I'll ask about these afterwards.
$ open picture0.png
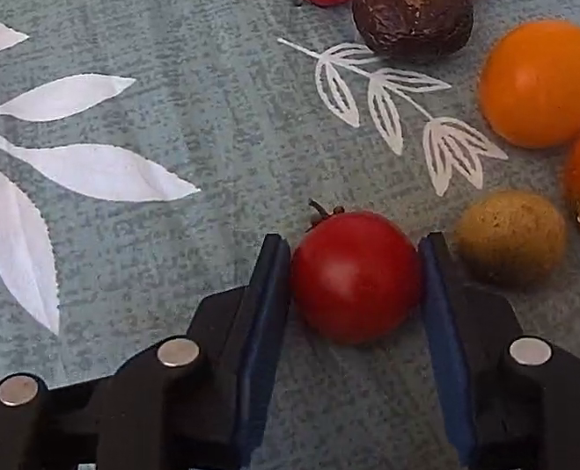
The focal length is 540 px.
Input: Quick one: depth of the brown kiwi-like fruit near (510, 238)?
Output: 119 millimeters from the camera.
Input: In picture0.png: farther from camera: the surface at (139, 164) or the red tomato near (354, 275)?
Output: The surface at (139, 164) is deeper.
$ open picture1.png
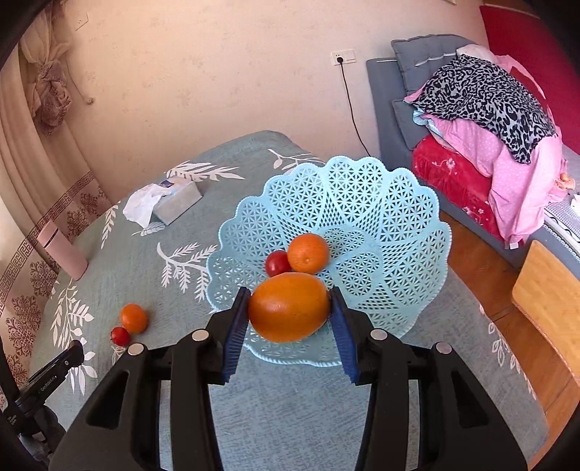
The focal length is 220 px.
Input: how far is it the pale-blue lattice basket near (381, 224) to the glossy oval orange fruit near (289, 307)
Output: I'd say 157 millimeters.
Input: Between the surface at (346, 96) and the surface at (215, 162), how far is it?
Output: I'd say 1069 millimeters.
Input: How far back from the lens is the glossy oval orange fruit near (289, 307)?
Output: Approximately 103 millimeters.
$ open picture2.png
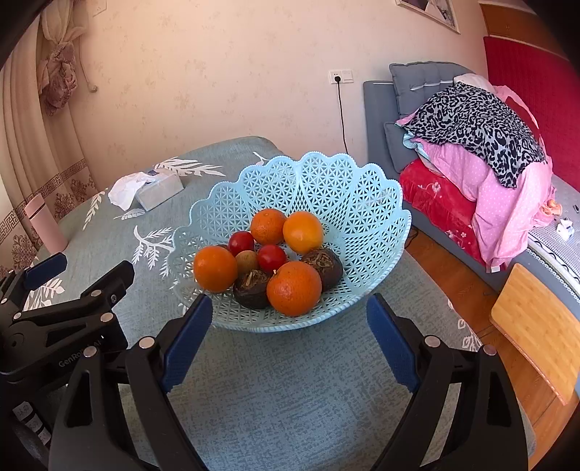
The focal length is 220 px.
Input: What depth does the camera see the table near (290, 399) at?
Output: The depth is 118 millimeters.
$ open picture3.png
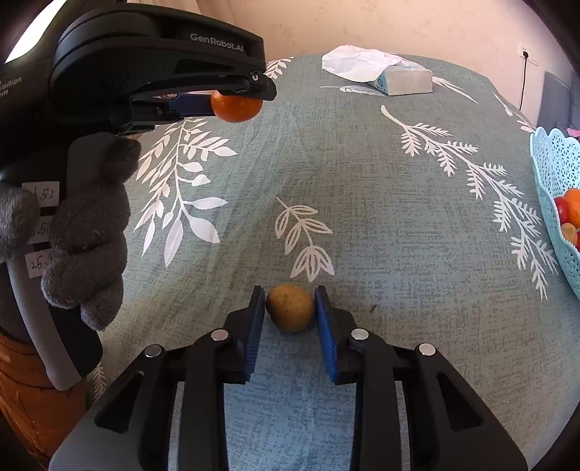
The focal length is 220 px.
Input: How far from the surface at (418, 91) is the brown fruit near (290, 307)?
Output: Roughly 352 millimeters.
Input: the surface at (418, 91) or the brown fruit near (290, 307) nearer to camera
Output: The brown fruit near (290, 307), by the look of it.
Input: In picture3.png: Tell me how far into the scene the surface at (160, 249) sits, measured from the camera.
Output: Estimated at 182 millimeters.
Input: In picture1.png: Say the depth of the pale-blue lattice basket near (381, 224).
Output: It's 218 millimeters away.
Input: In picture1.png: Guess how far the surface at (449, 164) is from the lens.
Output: Looks like 920 millimeters.
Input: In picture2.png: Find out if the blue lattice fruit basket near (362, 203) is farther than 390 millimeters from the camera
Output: no
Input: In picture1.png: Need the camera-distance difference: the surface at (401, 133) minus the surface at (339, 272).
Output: by 955 millimeters
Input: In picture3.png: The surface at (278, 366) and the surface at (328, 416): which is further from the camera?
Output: Probably the surface at (278, 366).
